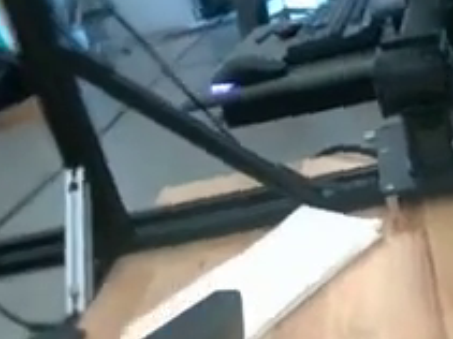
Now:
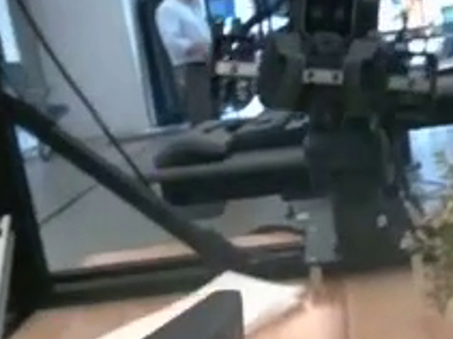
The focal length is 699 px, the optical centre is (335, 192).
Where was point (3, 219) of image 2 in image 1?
[77, 172]
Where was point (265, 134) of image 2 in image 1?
[322, 43]
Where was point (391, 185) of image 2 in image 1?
out of view
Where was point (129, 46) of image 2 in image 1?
out of view
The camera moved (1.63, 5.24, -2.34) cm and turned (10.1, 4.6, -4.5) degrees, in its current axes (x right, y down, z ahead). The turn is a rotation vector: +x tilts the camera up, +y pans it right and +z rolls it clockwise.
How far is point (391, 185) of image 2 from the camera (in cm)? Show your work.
In image 1: out of view, so can't triangulate
Estimated depth ≈ 75.4 cm
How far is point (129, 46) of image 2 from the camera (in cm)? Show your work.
In image 1: out of view, so can't triangulate
Estimated depth ≈ 567.7 cm
